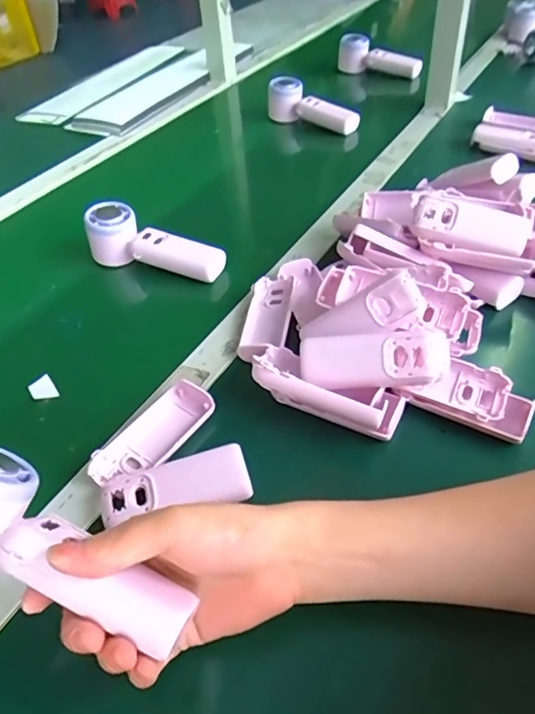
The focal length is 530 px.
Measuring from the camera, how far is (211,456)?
38.7cm

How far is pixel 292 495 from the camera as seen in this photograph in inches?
17.23

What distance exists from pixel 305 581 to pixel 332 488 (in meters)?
0.138

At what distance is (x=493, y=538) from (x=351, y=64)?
0.970m

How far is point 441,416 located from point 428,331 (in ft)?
0.229

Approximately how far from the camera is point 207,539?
10.75 inches

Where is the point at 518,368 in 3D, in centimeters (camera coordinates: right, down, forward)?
(24.3, 1.2, 51.0)

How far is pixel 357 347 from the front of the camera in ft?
1.360

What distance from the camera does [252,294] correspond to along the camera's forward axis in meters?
0.530

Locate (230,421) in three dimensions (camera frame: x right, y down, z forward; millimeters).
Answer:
(-32, 55, 449)

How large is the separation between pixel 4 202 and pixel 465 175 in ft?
2.079

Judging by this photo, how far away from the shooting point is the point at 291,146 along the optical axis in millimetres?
926

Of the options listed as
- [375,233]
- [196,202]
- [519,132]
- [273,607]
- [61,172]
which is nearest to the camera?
[273,607]

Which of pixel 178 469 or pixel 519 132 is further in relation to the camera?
pixel 519 132

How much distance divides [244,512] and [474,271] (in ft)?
1.149

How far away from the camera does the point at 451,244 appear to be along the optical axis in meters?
0.494

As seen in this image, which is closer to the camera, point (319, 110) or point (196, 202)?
point (319, 110)

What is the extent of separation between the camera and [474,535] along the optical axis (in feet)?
0.966

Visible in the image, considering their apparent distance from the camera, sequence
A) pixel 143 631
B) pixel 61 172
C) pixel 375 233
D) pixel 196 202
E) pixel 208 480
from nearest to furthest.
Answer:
pixel 143 631, pixel 208 480, pixel 375 233, pixel 61 172, pixel 196 202

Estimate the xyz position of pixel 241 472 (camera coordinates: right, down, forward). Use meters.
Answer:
(-0.019, 0.083, 0.381)

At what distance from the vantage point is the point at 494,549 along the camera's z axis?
0.292 meters

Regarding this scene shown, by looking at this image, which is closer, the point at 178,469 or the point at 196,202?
the point at 178,469

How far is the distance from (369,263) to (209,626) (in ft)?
1.161
